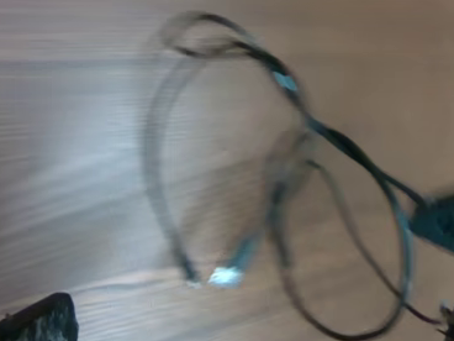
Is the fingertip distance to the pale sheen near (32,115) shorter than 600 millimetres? yes
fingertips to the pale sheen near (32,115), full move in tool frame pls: left: 212 millimetres, down: 37 millimetres and forward: 276 millimetres
